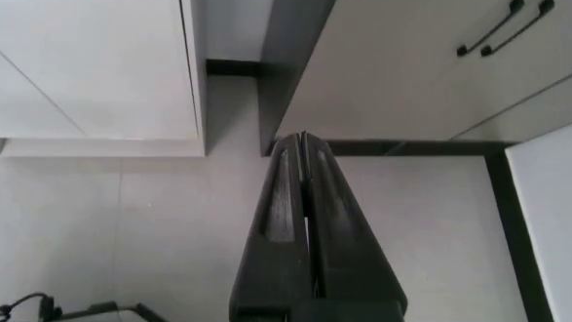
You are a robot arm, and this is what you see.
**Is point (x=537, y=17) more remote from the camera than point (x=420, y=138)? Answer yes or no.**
no

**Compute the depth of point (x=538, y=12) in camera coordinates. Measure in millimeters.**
approx. 482 millimetres

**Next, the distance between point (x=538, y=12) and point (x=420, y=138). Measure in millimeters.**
approx. 483 millimetres

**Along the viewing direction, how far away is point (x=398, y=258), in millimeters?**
approx. 1017 millimetres

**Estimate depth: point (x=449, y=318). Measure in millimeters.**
approx. 996 millimetres

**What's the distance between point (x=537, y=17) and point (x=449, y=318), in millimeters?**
approx. 883 millimetres

